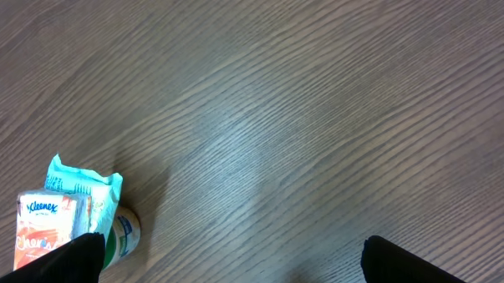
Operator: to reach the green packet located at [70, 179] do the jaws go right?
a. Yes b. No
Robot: b
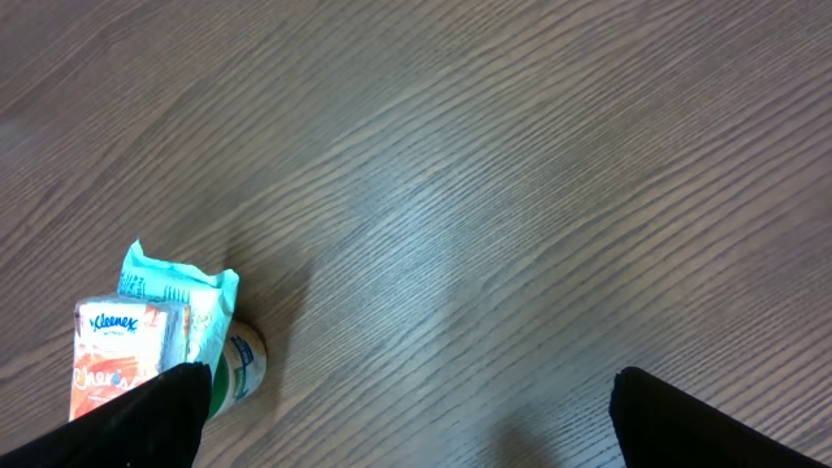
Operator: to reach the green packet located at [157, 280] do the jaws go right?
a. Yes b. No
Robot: b
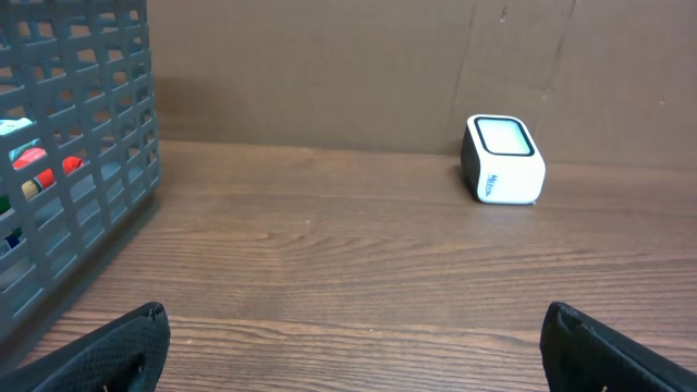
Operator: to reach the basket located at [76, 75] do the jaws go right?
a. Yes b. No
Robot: b
